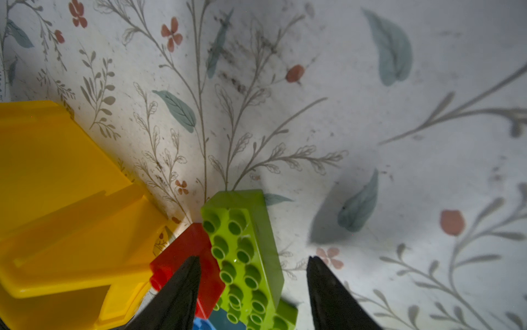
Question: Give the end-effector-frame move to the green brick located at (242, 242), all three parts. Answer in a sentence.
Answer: I'd say 0.8 centimetres left, 0.9 centimetres up and 0.6 centimetres forward.

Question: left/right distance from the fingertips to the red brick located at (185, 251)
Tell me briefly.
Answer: About 4.4 centimetres left, I think.

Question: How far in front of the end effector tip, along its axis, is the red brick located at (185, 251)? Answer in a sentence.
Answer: It's 1.6 centimetres.

